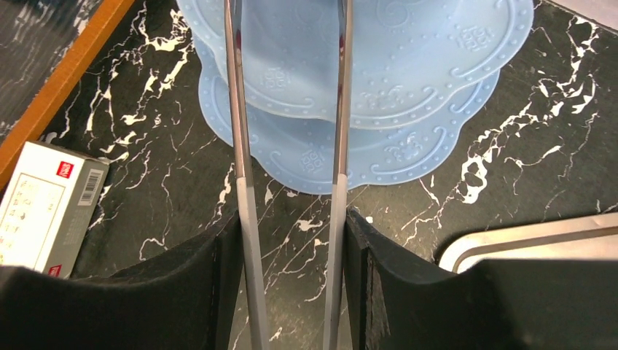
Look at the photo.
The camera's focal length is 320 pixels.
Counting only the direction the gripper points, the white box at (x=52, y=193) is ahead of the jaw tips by 2.9 inches.
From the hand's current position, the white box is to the left.
